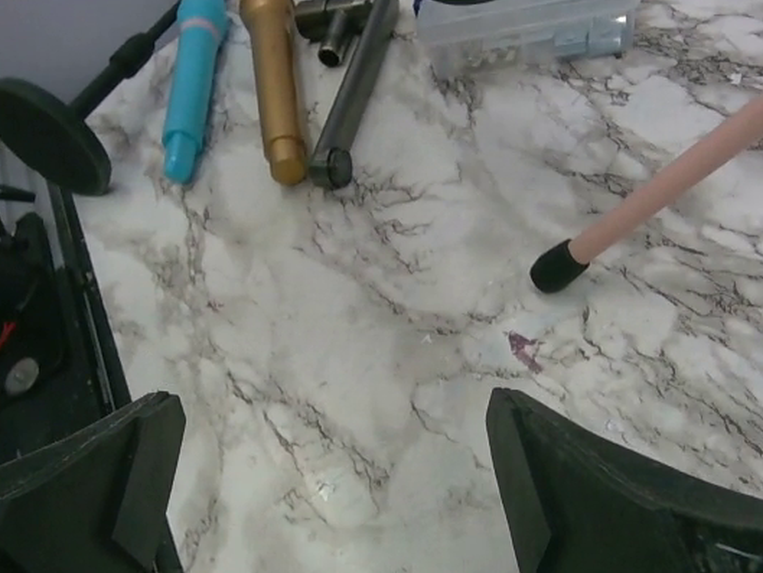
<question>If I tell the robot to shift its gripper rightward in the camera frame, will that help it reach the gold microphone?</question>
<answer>No.</answer>
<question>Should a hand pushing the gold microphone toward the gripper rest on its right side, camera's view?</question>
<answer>No.</answer>
